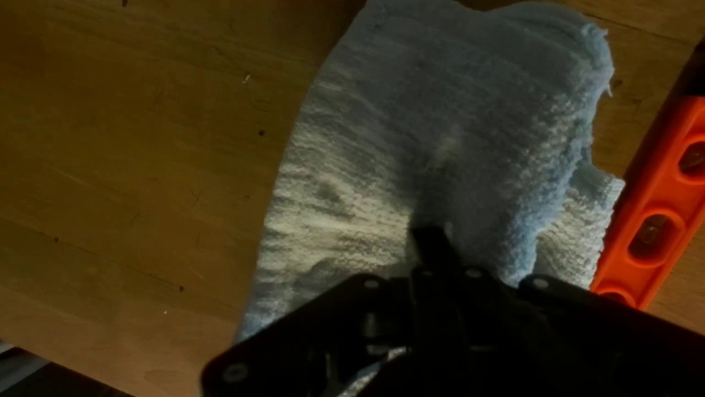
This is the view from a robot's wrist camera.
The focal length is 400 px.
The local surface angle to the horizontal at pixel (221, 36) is 0 deg.
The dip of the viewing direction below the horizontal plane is 70 deg.
